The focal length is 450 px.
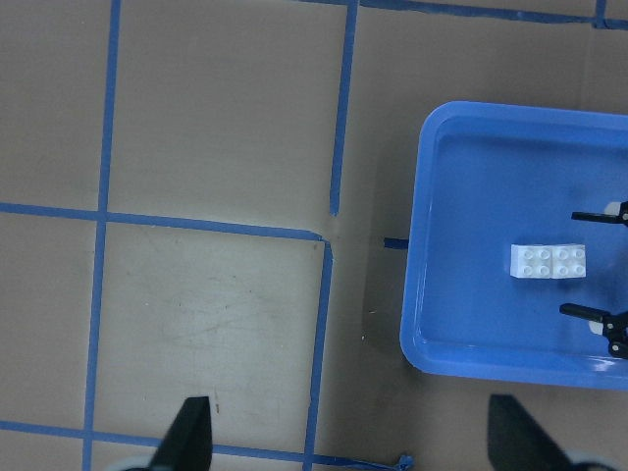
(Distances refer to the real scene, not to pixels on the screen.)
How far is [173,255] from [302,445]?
0.810 feet

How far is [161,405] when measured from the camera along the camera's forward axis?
1.609ft

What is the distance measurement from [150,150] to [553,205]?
0.42 metres

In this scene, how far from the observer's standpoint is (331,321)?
1.572ft

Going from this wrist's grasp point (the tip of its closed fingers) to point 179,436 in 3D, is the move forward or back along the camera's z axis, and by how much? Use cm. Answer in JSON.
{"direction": "back", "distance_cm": 4.1}

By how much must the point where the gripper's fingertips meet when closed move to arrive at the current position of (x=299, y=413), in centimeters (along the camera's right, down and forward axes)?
(-3.2, 13.3, 32.6)

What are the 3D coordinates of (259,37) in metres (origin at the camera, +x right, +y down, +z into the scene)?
(-0.060, -0.201, 0.463)

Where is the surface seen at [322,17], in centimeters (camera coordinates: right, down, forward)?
(0.4, -22.1, 46.1)

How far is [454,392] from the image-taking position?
18.90 inches

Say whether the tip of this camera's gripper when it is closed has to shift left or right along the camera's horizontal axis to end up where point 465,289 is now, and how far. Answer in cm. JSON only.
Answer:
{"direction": "right", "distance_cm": 14.1}

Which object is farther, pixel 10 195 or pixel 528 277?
pixel 10 195

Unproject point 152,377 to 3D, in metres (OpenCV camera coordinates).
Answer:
(-0.179, 0.154, 0.489)

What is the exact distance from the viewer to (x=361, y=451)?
1.598 feet

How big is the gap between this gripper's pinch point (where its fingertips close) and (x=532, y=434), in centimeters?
6.1

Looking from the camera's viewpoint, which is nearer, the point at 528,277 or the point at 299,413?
the point at 528,277

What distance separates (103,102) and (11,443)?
15.21 inches

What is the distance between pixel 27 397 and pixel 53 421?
0.124 feet

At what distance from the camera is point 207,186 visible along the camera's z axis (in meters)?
0.47

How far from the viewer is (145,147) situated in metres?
0.47

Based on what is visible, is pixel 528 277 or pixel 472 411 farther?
pixel 472 411

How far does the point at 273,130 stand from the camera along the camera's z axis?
46.9cm

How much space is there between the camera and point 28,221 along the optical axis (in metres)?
0.48

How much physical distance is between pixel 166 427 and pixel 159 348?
0.09m

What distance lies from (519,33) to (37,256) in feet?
1.81

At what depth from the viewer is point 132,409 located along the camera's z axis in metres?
0.49
